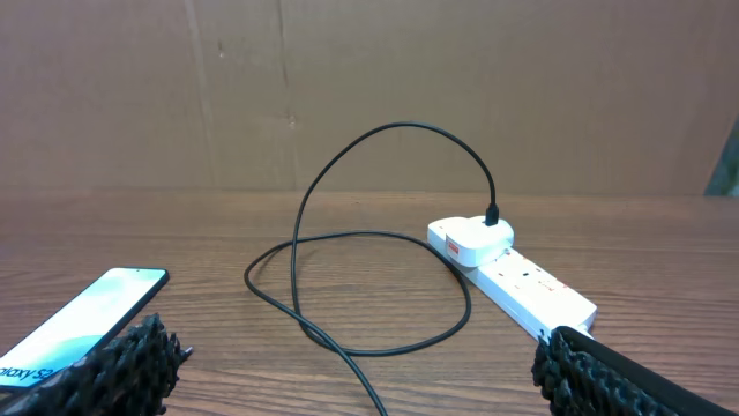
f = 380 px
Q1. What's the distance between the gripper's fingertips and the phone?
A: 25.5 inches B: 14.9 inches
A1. B

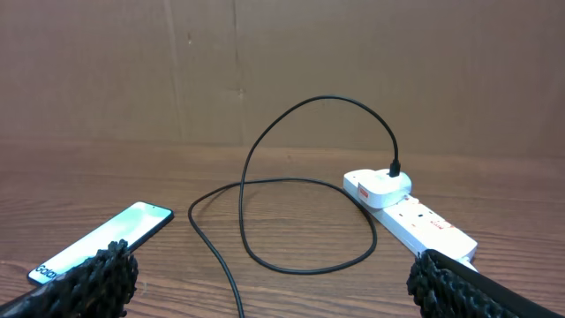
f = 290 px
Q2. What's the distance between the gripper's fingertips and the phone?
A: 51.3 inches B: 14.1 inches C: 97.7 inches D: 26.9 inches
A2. B

